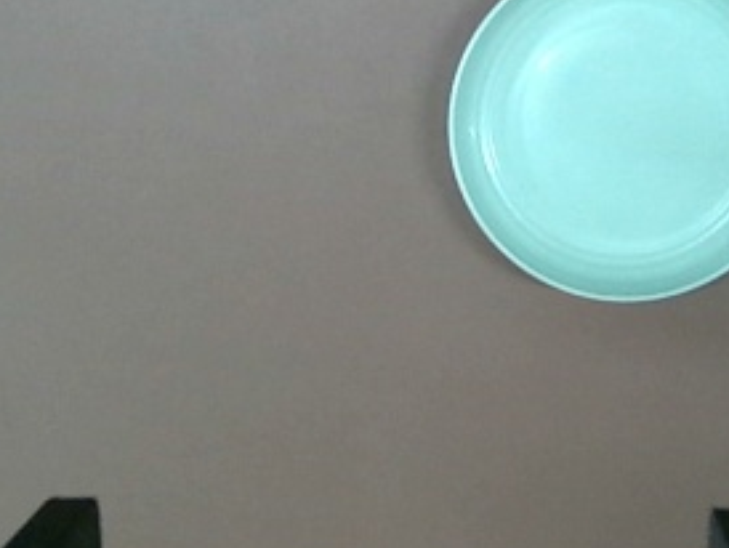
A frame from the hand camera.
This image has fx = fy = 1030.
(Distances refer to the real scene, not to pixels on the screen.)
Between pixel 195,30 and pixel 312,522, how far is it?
The distance is about 31.4 centimeters.
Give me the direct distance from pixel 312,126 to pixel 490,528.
It's about 27.2 centimeters.
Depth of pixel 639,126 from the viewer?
Depth: 58.0 centimeters.
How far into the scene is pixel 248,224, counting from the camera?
It's roughly 63.8 centimeters from the lens.
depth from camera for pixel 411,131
The depth is 60.8 centimeters.
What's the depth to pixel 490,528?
It's 65.7 centimeters away.
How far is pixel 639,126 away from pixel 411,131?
They're about 13.4 centimeters apart.
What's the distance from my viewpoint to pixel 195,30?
61.6 centimeters, roughly.
